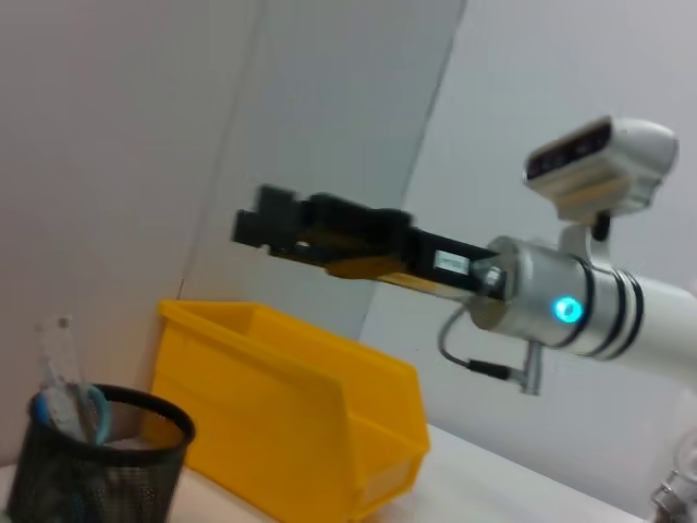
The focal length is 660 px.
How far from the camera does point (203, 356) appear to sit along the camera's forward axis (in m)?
0.528

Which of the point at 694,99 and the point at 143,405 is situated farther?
the point at 694,99

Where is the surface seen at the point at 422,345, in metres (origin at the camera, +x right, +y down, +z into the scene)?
(0.109, 0.111, 0.902)

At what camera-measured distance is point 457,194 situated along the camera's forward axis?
89.1 cm

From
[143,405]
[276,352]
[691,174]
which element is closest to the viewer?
[143,405]

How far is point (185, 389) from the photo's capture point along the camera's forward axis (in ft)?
1.764

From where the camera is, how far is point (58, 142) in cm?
43.0

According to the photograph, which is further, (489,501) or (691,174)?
(691,174)

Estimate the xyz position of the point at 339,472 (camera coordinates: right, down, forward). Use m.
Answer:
(-0.002, 0.144, 0.463)

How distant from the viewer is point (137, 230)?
0.509 meters

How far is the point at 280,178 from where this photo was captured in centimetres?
65.0

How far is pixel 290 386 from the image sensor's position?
1.588 ft

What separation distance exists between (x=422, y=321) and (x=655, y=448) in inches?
12.36

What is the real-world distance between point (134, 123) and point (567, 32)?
1.969 feet

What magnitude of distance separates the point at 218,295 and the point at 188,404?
0.118 m

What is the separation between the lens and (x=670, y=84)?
0.791m

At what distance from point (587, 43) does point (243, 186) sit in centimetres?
50.2

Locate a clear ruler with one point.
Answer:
(61,365)
